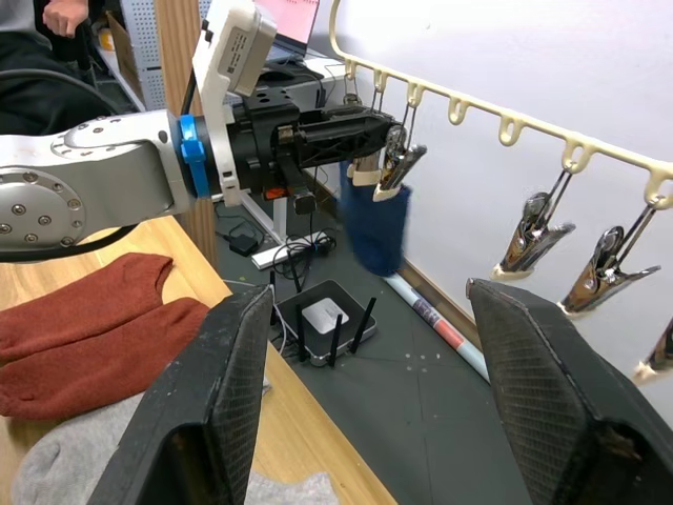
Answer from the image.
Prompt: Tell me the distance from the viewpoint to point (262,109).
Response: 246 millimetres.

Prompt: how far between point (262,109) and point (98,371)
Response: 272 millimetres.

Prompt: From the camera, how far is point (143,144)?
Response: 231 millimetres.

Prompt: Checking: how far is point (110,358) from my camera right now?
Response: 365 millimetres.

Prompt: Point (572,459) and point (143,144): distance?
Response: 242 millimetres.

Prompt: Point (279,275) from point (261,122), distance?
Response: 1089 millimetres.

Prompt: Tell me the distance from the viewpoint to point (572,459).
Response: 64 millimetres.

